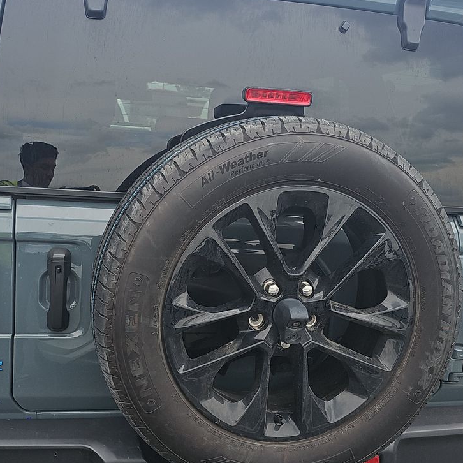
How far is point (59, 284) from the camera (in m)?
1.601
